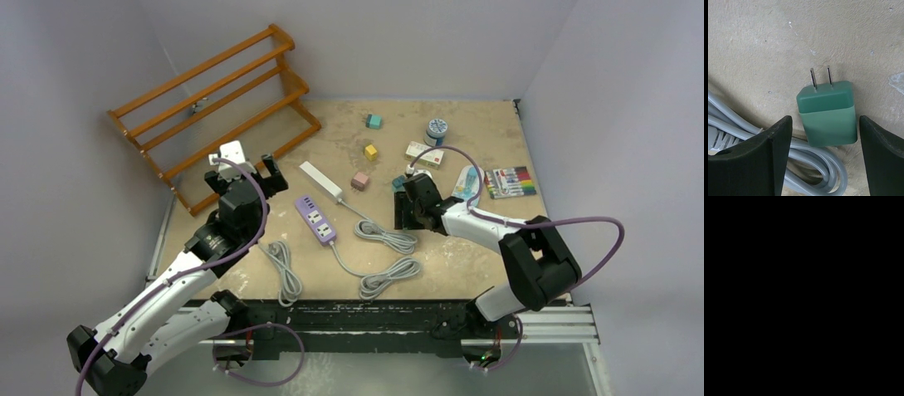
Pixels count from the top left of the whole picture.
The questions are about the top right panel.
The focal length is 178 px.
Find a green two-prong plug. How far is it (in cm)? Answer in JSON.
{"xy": [827, 112], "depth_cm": 12.5}
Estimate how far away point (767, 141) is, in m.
0.09
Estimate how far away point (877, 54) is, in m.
0.14
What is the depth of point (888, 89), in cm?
14.4
